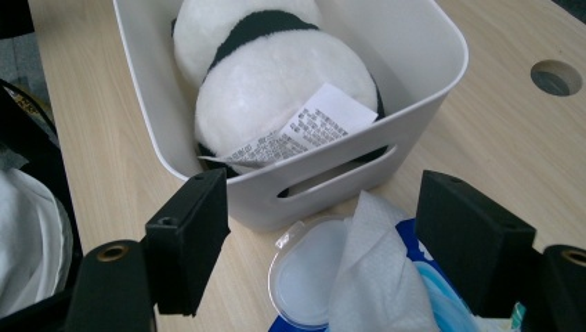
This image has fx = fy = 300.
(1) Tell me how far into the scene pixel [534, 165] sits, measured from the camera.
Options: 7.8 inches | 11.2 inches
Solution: 11.2 inches
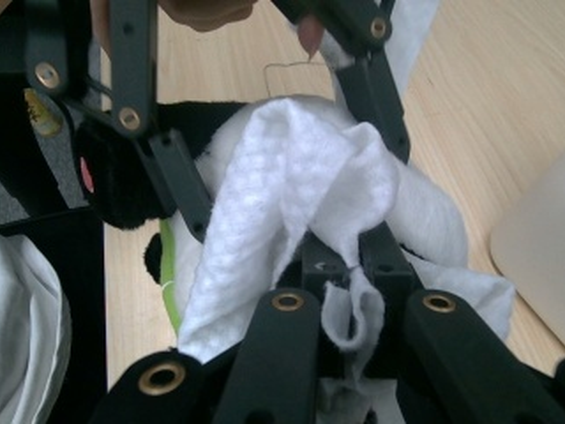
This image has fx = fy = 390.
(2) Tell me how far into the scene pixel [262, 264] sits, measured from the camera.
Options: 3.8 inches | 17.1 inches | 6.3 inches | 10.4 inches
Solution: 3.8 inches
